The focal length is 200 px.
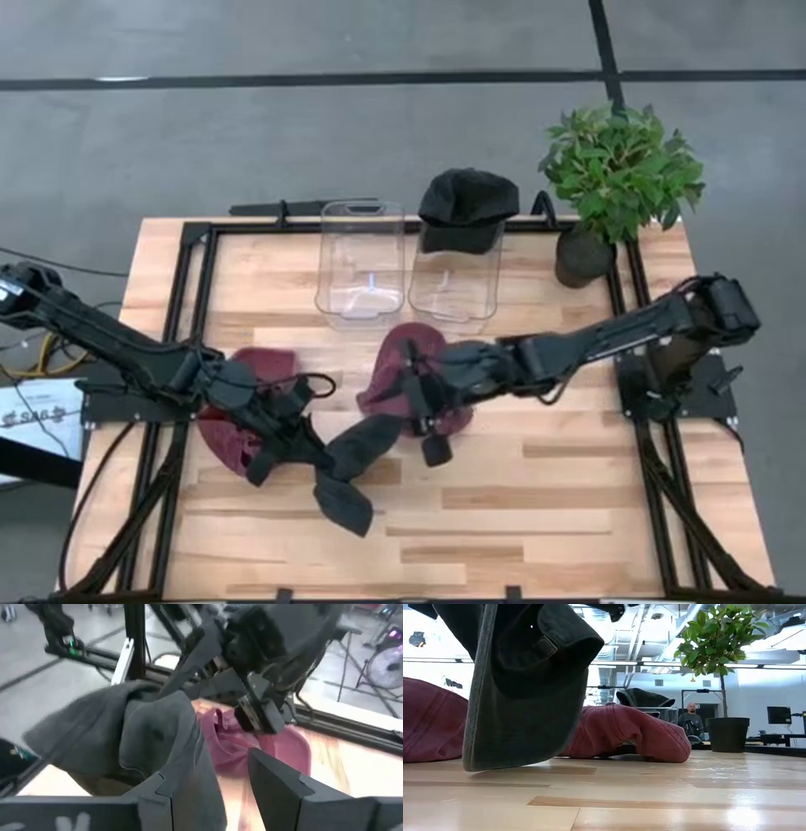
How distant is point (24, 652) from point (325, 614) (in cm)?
280.6

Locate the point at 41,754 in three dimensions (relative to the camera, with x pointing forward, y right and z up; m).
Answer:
(0.165, -0.131, -0.029)

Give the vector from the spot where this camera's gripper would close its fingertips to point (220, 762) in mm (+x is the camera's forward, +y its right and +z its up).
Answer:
(224, 20, -53)

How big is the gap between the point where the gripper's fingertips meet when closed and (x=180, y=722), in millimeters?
43

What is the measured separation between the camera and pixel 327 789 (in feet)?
0.205

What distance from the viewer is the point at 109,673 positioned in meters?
0.564

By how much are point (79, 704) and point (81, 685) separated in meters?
2.004

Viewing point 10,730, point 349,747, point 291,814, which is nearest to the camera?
point 291,814

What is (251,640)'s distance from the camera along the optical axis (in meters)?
0.183

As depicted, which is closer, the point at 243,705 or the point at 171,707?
the point at 171,707

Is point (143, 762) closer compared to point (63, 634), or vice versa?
point (143, 762)

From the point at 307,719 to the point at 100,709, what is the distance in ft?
1.590

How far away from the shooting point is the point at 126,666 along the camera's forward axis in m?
0.490

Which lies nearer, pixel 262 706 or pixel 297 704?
pixel 262 706

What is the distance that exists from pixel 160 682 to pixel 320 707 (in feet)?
1.486

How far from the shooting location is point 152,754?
15.0cm

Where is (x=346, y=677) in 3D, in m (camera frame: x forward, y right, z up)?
(2.798, 1.997, 0.564)

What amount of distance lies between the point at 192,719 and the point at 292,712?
0.421m

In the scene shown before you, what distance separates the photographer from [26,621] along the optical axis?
103.85 inches

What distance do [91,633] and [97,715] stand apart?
3.028m

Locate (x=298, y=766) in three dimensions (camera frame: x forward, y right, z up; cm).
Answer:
(40.0, 18.9, -9.6)

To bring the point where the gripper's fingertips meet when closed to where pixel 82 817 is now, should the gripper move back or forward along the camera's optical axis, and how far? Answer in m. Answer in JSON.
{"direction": "back", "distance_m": 0.073}

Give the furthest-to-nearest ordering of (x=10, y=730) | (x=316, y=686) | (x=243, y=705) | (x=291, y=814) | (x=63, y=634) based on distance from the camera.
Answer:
1. (x=316, y=686)
2. (x=10, y=730)
3. (x=63, y=634)
4. (x=243, y=705)
5. (x=291, y=814)

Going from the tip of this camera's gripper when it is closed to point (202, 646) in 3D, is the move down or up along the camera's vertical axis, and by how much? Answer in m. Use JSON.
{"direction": "up", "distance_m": 0.081}

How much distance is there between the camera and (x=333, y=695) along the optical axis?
8.063 ft

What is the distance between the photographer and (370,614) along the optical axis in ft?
14.239

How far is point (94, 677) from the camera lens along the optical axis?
1.992 m
